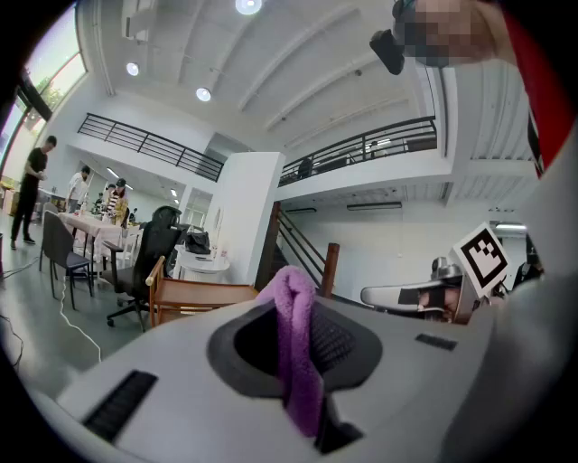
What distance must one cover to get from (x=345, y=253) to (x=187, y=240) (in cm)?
322.6

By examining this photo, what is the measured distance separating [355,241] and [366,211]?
2.701 feet

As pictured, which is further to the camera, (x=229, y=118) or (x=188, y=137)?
(x=229, y=118)

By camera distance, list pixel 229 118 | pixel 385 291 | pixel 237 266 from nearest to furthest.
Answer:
pixel 385 291
pixel 237 266
pixel 229 118

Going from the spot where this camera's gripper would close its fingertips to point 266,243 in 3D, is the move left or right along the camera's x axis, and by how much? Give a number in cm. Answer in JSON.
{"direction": "left", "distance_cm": 23.3}

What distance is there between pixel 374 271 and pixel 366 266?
22.2 centimetres

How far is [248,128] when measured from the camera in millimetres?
4502

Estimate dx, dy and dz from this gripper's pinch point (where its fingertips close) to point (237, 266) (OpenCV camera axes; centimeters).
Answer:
(-55.1, 30.4, 121.4)

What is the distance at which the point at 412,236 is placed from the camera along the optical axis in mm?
2313

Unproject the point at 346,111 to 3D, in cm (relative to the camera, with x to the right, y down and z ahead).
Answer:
(181.9, -393.3, 341.5)

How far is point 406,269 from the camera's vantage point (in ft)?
7.368

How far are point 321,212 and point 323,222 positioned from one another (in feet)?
1.237

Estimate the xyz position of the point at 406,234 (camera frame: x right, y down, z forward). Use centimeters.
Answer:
(248.6, 6.5, 239.9)

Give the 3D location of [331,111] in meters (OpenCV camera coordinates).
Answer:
(1.370, -4.004, 3.566)

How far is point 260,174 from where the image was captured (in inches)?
60.37

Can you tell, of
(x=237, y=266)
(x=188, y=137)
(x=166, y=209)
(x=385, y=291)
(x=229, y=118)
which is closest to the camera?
(x=385, y=291)

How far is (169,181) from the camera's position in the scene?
328.6cm

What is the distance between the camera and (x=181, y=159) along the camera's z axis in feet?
11.038

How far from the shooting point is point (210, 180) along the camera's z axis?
4046mm

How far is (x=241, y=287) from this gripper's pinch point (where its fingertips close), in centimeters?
97.8

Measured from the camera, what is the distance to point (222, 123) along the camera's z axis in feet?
12.791

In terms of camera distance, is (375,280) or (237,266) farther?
(375,280)

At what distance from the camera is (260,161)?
1.672m

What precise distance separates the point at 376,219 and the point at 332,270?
182.3 cm

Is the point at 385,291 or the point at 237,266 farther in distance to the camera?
the point at 237,266

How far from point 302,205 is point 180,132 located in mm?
4824

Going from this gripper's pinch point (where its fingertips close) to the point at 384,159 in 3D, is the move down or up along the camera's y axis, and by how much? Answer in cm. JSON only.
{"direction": "up", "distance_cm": 128.8}
